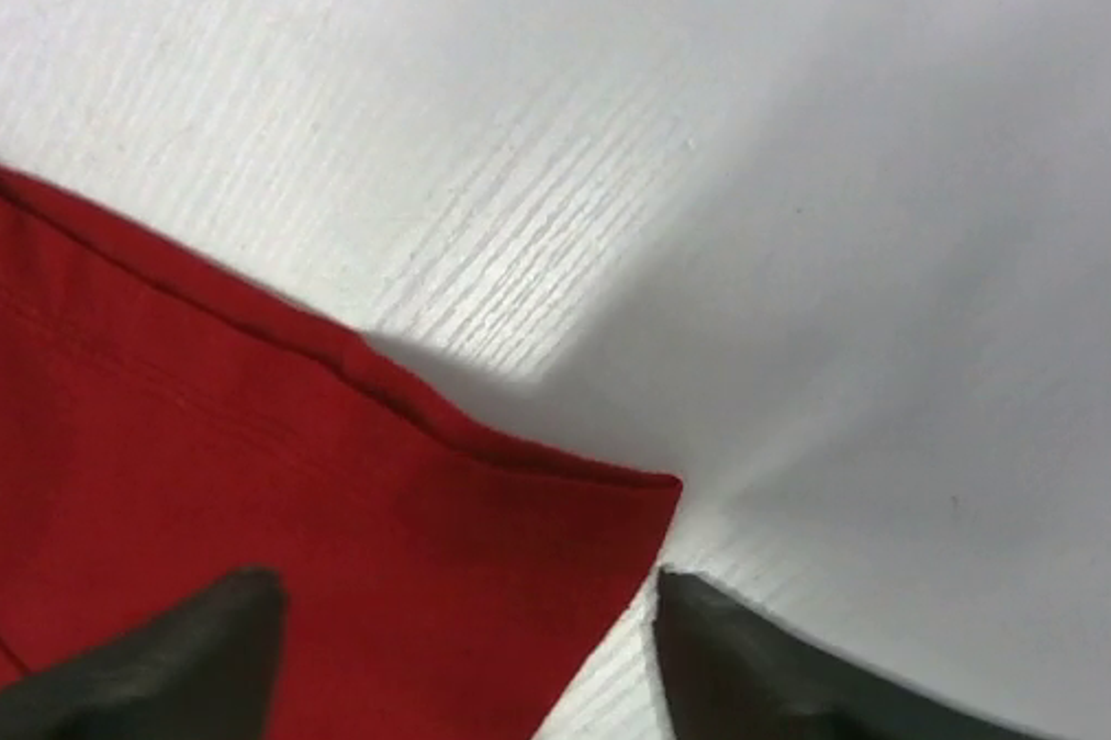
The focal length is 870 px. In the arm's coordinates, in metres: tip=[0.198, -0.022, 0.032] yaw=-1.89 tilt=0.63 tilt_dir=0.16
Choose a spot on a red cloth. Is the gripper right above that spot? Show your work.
Red cloth: pixel (113, 424)
Going straight down, the gripper lands at: (496, 483)
Error right in the image ≈ -0.093 m
Error up in the image ≈ 0.002 m
Image right, in the arm's axes = (cos(yaw), sin(yaw)) = (cos(-1.89), sin(-1.89)) = (-0.314, -0.949)
Image up, in the arm's axes = (-sin(yaw), cos(yaw)) = (0.949, -0.314)
Move = error right × image right + error up × image up = -0.093 × (-0.314, -0.949) + 0.002 × (0.949, -0.314) = (0.031, 0.088) m
New position = tip + move = (0.198, -0.022) + (0.031, 0.088) = (0.229, 0.066) m
Distance to move = √(0.031² + 0.088²) = 0.093 m
Lined up (within 0.02 m)? 0.093 ≥ 0.02, so no
